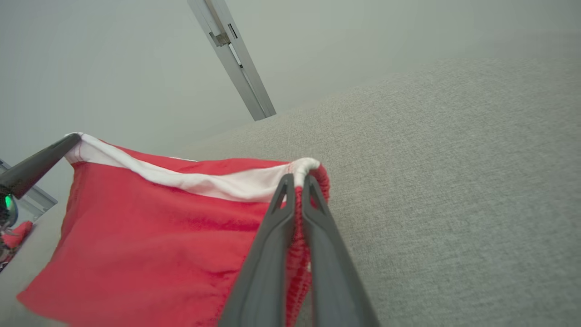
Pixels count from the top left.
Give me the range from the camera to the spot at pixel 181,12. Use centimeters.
The camera is 52.3 centimeters from the spot at pixel 181,12.
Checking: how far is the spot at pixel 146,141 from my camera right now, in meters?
0.737 meters.
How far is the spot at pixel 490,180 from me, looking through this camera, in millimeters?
It's 145 millimeters away.
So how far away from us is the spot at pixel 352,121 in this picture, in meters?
The spot at pixel 352,121 sits about 0.255 meters away.
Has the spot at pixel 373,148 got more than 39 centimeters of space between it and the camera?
No.
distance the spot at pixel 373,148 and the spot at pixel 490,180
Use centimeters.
It comes to 8.7 centimeters.
